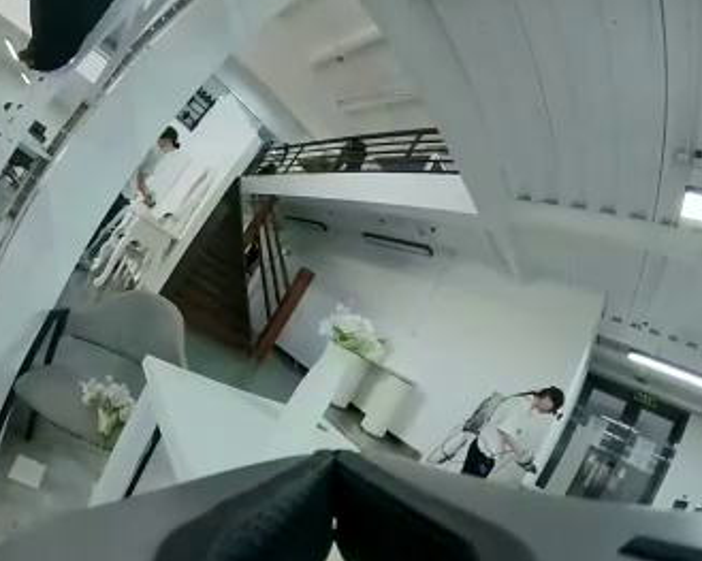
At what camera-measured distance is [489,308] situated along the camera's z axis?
3.552m

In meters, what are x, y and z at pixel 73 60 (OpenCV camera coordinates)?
(-0.456, -0.378, 0.369)

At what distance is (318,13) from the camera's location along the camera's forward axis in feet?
15.491

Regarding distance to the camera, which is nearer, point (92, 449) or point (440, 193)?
point (92, 449)

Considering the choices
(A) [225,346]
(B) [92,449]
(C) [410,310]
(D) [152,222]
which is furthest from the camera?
(C) [410,310]

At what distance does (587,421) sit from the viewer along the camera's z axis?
394.0 centimetres

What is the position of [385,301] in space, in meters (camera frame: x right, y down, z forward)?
(0.464, 0.289, 4.338)

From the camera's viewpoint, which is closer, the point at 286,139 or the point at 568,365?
the point at 568,365

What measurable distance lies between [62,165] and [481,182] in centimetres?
263.6

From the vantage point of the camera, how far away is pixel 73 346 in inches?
34.99

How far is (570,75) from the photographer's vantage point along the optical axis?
4.785ft

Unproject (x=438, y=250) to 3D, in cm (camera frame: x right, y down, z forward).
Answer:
(117.5, -40.3, 426.5)

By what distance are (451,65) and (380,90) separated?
13.175ft

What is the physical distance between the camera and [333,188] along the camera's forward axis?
4371 millimetres

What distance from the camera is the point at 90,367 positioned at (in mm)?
893

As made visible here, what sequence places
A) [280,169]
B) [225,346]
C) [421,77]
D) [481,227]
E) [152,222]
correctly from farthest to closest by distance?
[280,169] → [225,346] → [481,227] → [152,222] → [421,77]

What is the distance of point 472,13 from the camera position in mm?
1450

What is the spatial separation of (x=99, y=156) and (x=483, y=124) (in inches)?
91.71

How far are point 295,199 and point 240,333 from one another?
2.468 metres

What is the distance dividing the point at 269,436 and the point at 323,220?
16.315 feet

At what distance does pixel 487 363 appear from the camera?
3.285 meters

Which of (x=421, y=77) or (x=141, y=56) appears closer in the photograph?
(x=141, y=56)

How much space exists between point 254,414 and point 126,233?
8.631ft
